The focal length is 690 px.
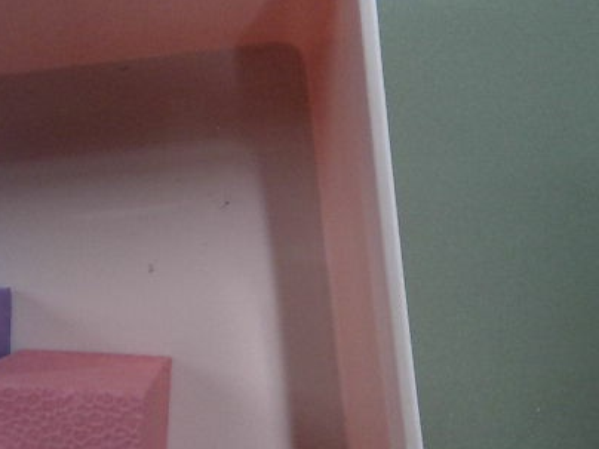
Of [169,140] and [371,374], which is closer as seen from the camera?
[371,374]

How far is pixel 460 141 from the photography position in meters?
0.279

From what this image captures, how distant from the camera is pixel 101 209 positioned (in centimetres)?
27.0

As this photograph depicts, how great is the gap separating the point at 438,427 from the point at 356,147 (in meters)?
0.136

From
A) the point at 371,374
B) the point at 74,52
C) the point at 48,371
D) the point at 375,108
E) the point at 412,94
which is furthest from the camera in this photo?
the point at 412,94

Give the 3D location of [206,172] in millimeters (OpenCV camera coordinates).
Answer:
(-37, -21, 272)

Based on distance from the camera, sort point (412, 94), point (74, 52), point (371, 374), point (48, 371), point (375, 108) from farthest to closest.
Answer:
point (412, 94)
point (74, 52)
point (48, 371)
point (371, 374)
point (375, 108)

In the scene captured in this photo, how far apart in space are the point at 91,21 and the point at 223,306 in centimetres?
11.8

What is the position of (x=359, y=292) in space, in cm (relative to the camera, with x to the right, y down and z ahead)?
(1.9, 2.1, 21.7)

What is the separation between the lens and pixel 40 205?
269 millimetres

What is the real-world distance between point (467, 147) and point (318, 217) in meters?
0.066

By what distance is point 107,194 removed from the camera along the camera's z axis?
0.887ft

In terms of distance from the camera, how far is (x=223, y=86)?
27.3 centimetres

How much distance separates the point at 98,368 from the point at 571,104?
0.209 metres

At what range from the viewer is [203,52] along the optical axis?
0.272m

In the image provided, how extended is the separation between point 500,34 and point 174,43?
13.0 cm

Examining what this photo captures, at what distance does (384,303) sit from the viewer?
18.0 cm

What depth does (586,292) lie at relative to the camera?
0.280 meters

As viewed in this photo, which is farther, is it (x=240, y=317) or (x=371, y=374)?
(x=240, y=317)

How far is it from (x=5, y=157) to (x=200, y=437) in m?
0.137

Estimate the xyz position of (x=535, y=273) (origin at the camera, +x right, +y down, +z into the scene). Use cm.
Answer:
(9.3, 1.9, 27.9)

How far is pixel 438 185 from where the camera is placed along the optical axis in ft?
0.912
